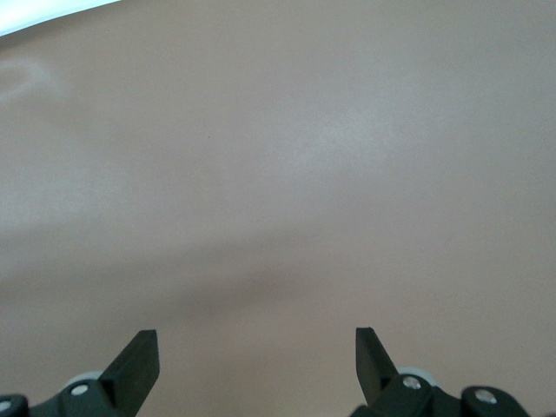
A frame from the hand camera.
Answer this for the image: point [303, 274] closer to the camera than point [369, 331]? Answer: No
Report the depth value at point [27, 168]. No need to be exact. Don't use digits. Answer: Sixty-seven centimetres
Point [499, 239] is how far from the camera? No need to be exact. Don't use digits. Answer: Sixty-three centimetres
Between point [369, 331] and point [245, 374], how far is it? No need to be exact. Don't use digits. Answer: Sixty-three centimetres
Straight-line distance, point [109, 43] to point [303, 274]? No need to be exact. Don't use digits. Answer: Fifty-eight centimetres
For this image, determine the depth of point [109, 43]. No need to be exact. Don't use digits. Answer: Sixty-four centimetres
How far does point [400, 267] sit from point [499, 239]? No need to be exact. Don't use digits. Answer: Nineteen centimetres
